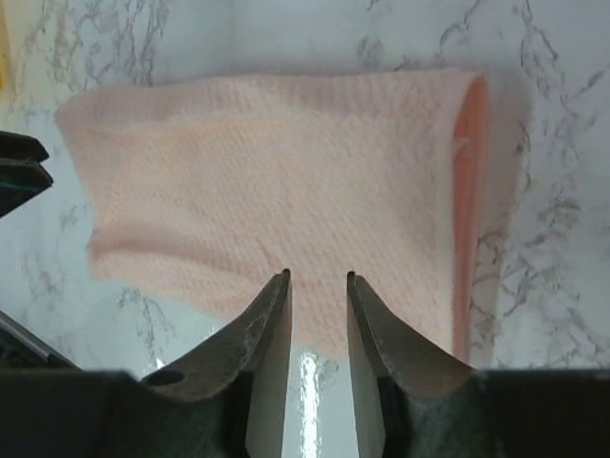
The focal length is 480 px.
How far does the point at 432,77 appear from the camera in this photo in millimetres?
163

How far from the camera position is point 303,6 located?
208 mm

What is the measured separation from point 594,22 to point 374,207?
9.6 centimetres

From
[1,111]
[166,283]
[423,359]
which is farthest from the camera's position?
[1,111]

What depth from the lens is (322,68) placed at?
0.209m

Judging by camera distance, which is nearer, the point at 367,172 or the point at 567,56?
the point at 567,56

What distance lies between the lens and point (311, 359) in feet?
0.846

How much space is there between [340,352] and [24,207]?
366 millimetres

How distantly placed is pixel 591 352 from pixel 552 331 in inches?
0.56

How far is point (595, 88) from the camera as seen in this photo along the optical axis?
14.6 cm

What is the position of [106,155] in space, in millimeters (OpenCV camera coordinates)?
(-121, -45, 295)

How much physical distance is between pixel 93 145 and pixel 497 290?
245 mm

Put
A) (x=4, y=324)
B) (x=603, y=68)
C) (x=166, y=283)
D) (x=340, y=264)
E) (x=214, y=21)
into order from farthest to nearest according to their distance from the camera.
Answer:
(x=4, y=324)
(x=166, y=283)
(x=214, y=21)
(x=340, y=264)
(x=603, y=68)

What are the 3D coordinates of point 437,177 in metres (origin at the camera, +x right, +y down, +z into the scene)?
(0.046, -0.018, 0.164)

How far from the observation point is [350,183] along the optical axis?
191mm

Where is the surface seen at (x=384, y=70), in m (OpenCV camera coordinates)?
(0.032, -0.065, 0.191)

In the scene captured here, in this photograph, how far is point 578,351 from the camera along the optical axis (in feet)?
0.554

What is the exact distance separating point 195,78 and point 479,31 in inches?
6.20

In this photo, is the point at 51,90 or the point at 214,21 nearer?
the point at 214,21

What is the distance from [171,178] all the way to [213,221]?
38mm

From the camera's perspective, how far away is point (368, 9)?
7.43 inches

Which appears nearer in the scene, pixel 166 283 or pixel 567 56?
pixel 567 56

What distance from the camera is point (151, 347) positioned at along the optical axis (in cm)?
36.3
